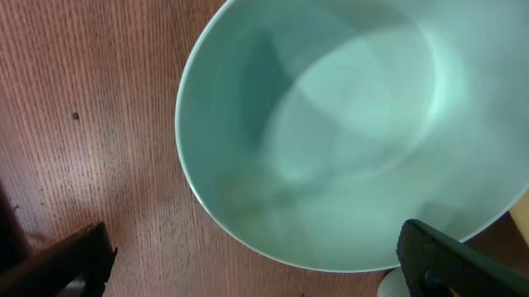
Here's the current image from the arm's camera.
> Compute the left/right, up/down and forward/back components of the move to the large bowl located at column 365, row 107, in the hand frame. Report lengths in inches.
The fingertips need to go 2.0 in to the right, 0.8 in up and 2.5 in forward.
